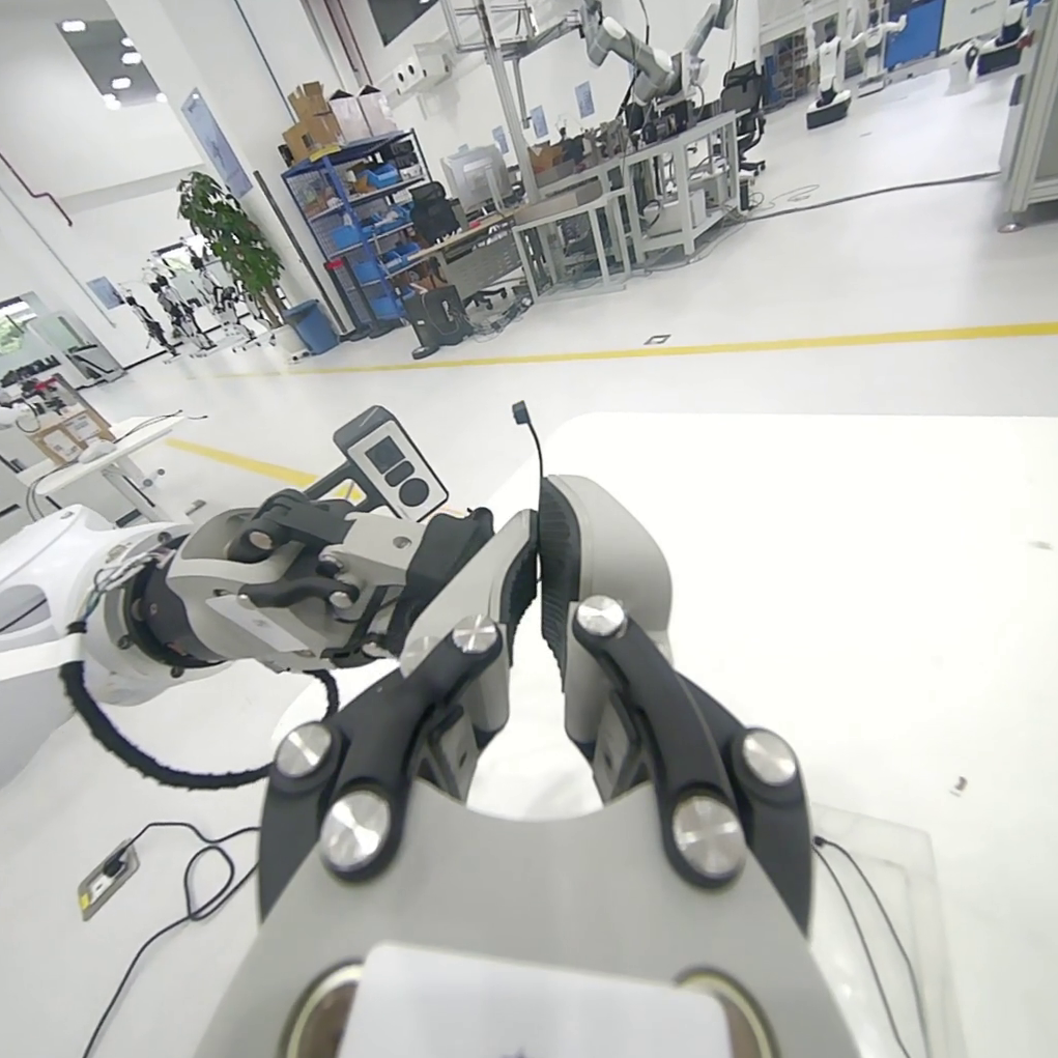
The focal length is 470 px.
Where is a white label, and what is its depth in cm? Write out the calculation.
Position in the image: (434, 1018)
Edge pixels: (350, 1016), (723, 1016)
Apparent size = 723 − 350 = 373 px
True size ≈ 3.6 cm
Depth = focal length × true size ÷ apparent size = 470 × 3.6 ÷ 373 = 4.5 cm
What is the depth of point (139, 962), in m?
0.935
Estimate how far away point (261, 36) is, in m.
4.012
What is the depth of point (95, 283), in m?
5.371
